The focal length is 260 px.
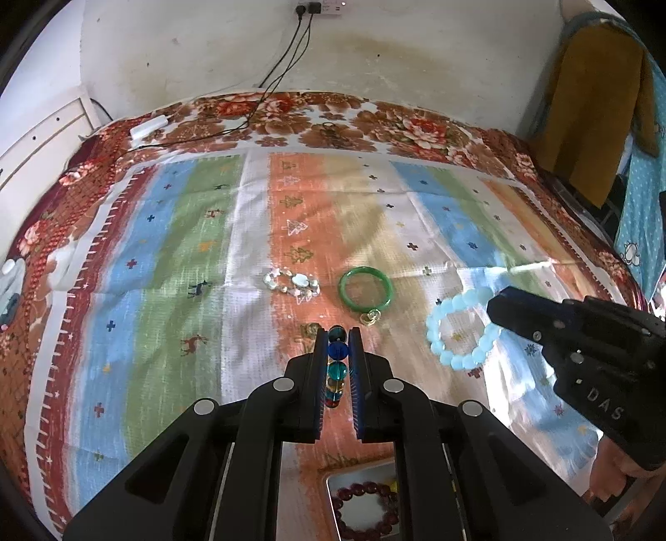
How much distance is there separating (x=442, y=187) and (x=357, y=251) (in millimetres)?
367

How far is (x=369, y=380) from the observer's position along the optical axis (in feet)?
0.267

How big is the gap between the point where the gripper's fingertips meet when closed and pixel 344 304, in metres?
0.195

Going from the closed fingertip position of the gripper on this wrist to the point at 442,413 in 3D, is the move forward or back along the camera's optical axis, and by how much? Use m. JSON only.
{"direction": "back", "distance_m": 0.064}

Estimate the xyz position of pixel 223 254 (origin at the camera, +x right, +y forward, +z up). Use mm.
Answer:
(-165, 344, 30)

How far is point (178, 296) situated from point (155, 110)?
2.841ft

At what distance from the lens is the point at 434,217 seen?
0.488 m

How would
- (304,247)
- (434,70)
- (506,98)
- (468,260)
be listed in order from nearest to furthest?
(304,247), (468,260), (434,70), (506,98)

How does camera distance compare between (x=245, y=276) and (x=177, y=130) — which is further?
(x=177, y=130)

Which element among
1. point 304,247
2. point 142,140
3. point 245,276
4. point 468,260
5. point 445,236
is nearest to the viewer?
point 245,276

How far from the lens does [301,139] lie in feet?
2.109

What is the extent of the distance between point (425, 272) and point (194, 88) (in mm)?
982

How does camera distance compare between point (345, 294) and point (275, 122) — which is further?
point (275, 122)

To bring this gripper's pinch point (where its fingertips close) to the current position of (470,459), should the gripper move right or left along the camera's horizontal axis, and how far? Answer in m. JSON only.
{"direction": "right", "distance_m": 0.035}

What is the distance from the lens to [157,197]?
0.407 m

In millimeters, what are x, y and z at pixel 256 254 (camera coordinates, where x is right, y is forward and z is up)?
(-116, 355, 30)

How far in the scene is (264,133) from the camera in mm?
629

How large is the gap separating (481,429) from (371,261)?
331 mm

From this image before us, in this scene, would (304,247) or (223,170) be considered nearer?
(304,247)

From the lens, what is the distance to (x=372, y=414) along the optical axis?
69 millimetres

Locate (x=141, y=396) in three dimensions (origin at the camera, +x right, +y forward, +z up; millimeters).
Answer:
(-212, 193, -131)

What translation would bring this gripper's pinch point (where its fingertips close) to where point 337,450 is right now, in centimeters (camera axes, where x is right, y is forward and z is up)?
(0.0, 7.7, -13.6)

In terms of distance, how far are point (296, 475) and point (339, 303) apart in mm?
212

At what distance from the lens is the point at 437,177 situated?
631 millimetres

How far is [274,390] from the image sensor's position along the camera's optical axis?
2.91 inches

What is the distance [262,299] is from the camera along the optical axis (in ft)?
1.016

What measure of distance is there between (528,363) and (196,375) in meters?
0.447
